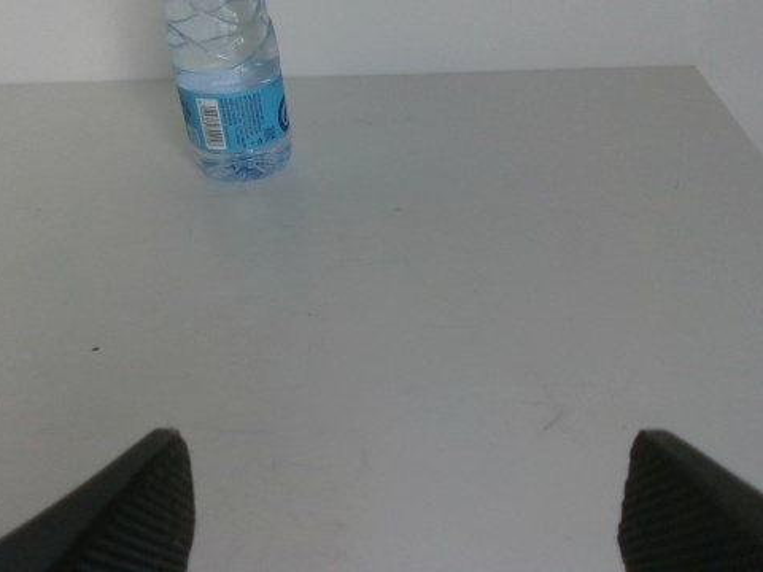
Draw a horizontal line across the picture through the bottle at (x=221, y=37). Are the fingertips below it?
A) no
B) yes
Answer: B
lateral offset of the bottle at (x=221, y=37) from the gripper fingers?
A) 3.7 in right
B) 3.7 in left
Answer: B
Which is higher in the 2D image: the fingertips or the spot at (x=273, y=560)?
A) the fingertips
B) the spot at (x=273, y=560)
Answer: A
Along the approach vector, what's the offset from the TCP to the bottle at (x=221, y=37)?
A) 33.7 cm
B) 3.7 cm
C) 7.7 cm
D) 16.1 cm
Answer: A
